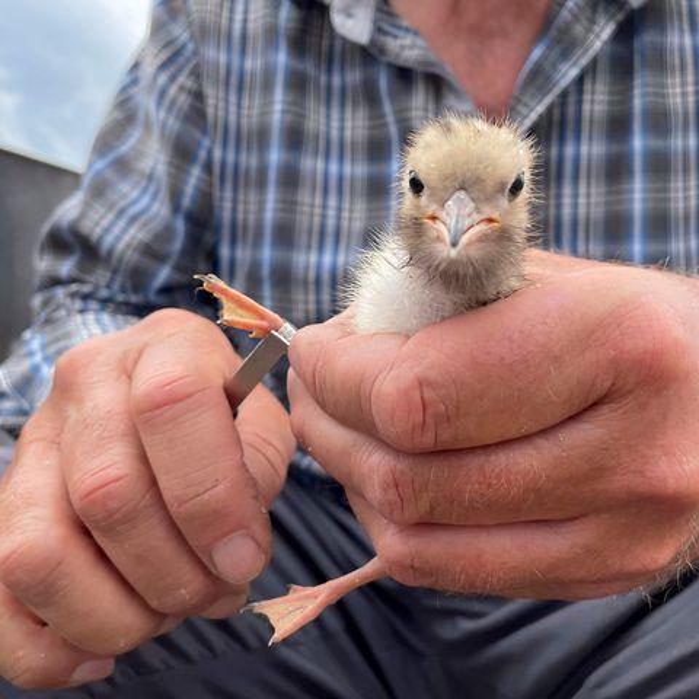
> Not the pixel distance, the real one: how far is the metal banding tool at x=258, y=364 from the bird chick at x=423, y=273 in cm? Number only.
5.1
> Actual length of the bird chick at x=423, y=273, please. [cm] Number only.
13.2
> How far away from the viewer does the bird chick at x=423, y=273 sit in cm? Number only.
31.7
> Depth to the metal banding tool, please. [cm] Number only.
33.7
